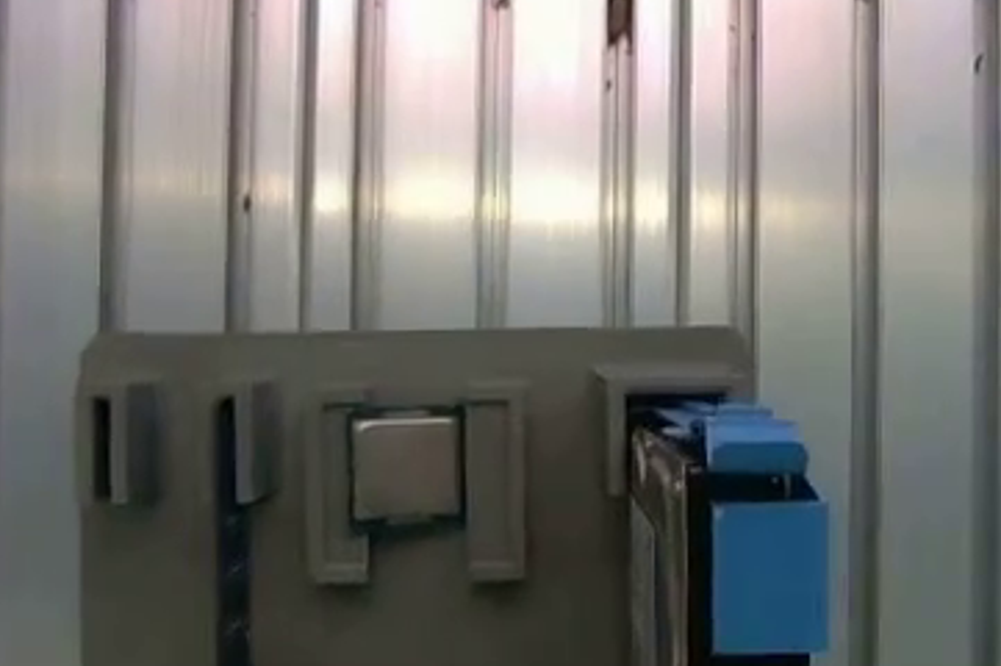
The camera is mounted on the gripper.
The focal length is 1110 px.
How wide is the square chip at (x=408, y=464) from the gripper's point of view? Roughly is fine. 0.03 metres
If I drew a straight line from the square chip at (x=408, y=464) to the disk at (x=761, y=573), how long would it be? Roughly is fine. 0.16 metres
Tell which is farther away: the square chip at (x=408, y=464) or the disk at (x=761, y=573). the square chip
